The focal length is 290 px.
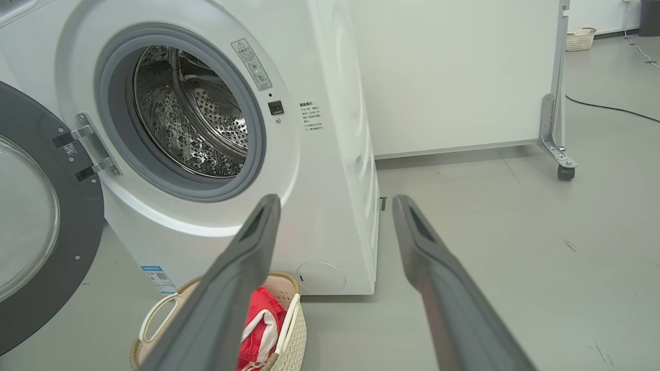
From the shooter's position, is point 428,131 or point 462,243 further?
point 428,131

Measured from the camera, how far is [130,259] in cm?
103.7

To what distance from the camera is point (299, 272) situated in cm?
64.3

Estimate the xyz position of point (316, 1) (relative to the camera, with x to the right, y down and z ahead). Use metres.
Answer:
(-0.021, -0.265, 0.420)

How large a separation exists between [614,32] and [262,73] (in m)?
3.472

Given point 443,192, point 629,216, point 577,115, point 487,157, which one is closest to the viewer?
point 629,216

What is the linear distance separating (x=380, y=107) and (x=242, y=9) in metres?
0.716

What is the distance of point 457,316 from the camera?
2.47 inches

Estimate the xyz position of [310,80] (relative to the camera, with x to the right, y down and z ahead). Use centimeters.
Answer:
(-3.2, -15.7, 43.3)

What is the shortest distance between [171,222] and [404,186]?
0.795m

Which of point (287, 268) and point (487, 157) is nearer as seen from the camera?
point (287, 268)

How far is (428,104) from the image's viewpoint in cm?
102.4

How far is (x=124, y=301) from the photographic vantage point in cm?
83.8

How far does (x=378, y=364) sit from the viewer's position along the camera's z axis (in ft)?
1.761

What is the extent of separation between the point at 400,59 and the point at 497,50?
0.295 m

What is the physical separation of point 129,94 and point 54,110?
0.459ft

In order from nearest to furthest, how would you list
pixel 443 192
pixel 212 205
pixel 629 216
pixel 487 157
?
pixel 212 205 < pixel 629 216 < pixel 443 192 < pixel 487 157

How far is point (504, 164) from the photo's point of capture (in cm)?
108.0

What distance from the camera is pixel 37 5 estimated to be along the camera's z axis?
430 millimetres

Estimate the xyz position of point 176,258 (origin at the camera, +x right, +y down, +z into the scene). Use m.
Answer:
(-0.381, 0.178, 0.686)

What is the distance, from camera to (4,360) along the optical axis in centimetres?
71.6

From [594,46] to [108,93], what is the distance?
10.691 ft

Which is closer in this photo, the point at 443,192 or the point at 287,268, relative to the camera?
the point at 287,268
